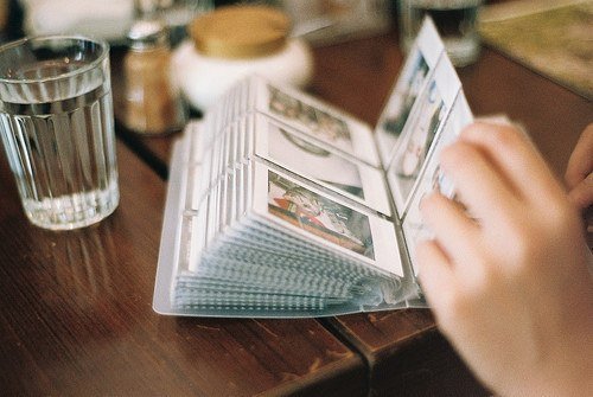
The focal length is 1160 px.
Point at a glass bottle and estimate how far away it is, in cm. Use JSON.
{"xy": [151, 82], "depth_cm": 93.9}
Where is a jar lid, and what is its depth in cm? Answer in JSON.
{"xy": [240, 31], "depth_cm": 95.1}
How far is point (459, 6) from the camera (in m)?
1.036
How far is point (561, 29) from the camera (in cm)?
110.5
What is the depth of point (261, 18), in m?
0.970
